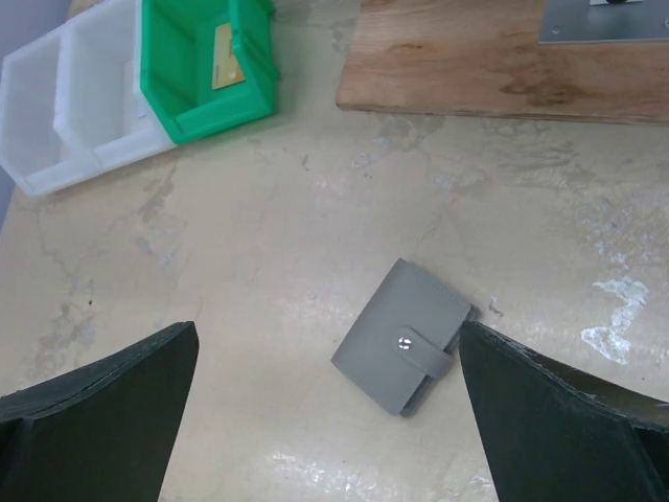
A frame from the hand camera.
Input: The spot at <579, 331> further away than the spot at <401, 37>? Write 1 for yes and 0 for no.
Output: 0
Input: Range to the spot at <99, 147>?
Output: The spot at <99, 147> sits about 51.5 centimetres away.
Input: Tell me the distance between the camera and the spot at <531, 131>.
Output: Roughly 36.7 centimetres from the viewpoint.
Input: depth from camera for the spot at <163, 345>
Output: 11.8 centimetres, roughly.
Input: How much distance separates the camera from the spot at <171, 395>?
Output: Close to 12.3 centimetres.
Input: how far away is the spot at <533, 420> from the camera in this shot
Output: Depth: 9.4 centimetres.
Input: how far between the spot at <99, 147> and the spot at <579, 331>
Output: Somewhere around 51.4 centimetres.
